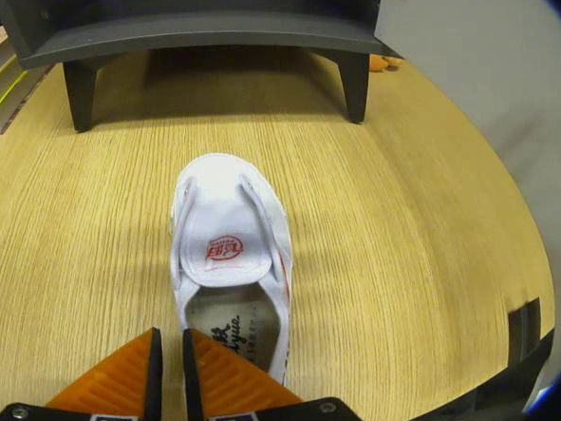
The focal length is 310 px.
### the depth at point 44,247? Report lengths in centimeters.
20.2 centimeters.

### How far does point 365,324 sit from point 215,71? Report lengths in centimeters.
39.4 centimeters.

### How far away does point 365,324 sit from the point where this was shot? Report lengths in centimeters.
21.9 centimeters.

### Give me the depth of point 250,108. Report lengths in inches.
13.7 inches.

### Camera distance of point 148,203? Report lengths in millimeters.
247 millimeters.

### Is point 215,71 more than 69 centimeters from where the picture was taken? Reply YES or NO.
NO.

